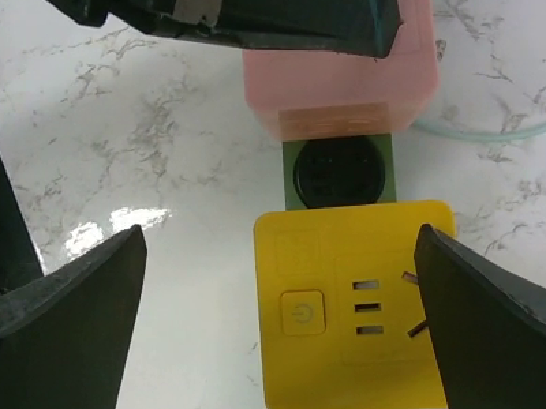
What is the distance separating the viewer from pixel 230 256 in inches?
9.92

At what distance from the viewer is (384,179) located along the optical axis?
0.645ft

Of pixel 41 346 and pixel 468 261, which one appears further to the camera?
pixel 468 261

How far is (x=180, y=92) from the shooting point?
0.260 m

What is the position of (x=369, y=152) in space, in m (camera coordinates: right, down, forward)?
(0.036, -0.020, 0.197)

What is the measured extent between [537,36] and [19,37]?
256mm

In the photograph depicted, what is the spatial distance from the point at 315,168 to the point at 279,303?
6.5cm

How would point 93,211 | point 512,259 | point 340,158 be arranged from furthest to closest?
point 93,211 > point 512,259 > point 340,158

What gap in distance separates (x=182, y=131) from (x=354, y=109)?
0.118m

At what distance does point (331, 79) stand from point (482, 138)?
116 mm

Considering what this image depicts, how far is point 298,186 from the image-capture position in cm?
20.5

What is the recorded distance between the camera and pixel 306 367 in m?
0.151

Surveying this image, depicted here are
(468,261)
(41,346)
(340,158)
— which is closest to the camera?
(41,346)

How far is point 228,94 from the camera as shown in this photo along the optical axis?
0.842 feet

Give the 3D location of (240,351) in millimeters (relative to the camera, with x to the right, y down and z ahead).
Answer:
(-14, 67, 249)

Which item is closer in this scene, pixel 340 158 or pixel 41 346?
pixel 41 346

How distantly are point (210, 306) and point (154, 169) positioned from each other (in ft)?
0.230

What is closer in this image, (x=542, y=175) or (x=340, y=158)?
(x=340, y=158)

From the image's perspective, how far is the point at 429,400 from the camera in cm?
14.8

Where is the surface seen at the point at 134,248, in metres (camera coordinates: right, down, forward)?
(-0.036, 0.012, 0.143)

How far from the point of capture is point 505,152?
24.0 centimetres

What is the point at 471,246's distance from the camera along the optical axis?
0.787ft

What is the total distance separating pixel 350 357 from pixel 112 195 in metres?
0.155
